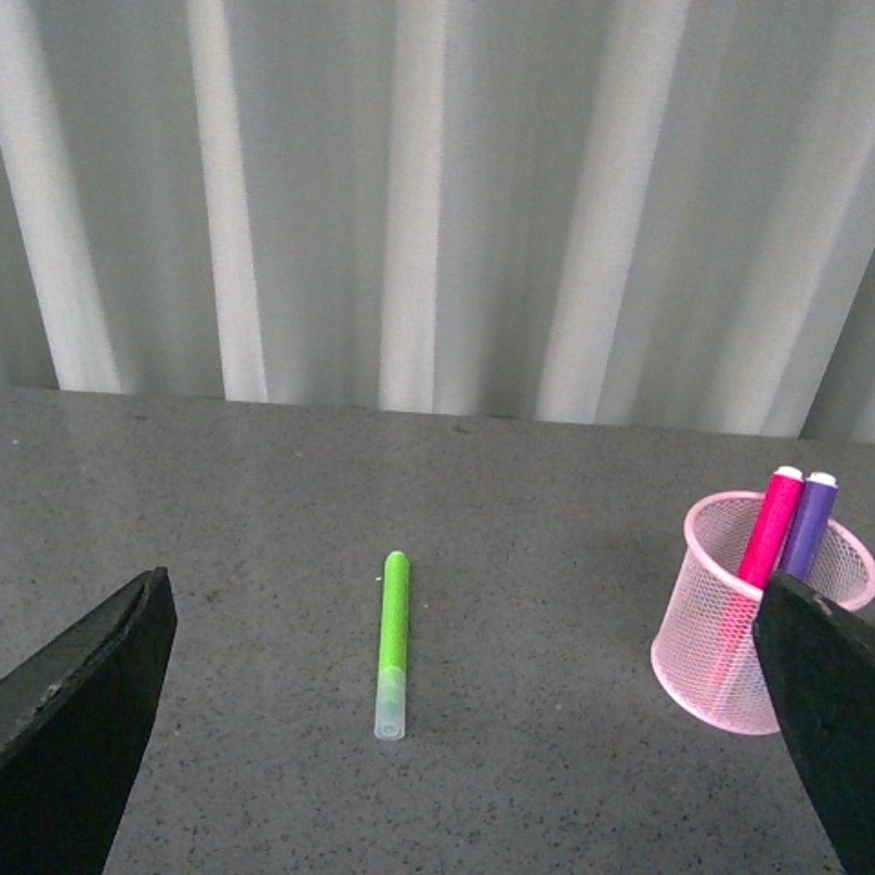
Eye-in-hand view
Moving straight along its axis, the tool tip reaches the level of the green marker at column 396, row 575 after 285 mm.
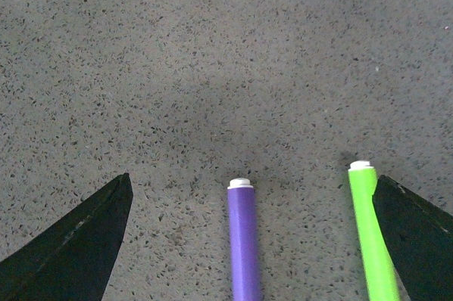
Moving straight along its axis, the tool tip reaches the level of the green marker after 18 mm.
